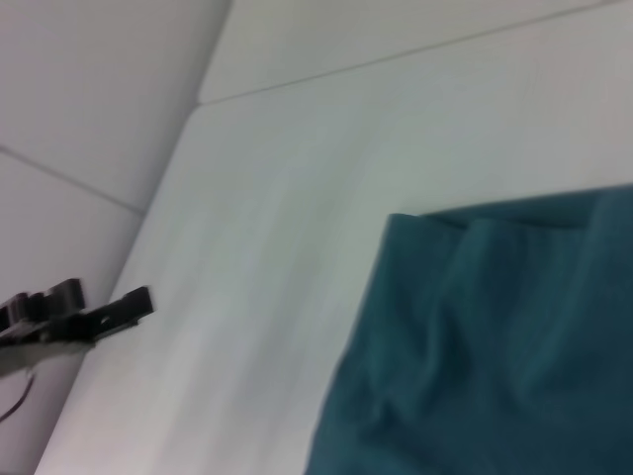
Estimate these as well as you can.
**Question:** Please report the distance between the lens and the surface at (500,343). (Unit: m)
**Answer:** Maybe 0.343 metres.

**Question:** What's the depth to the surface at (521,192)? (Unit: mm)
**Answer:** Somewhere near 378 millimetres.

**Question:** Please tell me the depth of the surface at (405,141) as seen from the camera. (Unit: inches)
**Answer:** It's 19.0 inches away.

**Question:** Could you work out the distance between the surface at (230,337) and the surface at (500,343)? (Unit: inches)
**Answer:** I'd say 11.1 inches.

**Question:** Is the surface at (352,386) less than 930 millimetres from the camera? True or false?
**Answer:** True

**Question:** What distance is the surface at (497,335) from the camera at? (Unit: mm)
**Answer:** It's about 346 millimetres away.

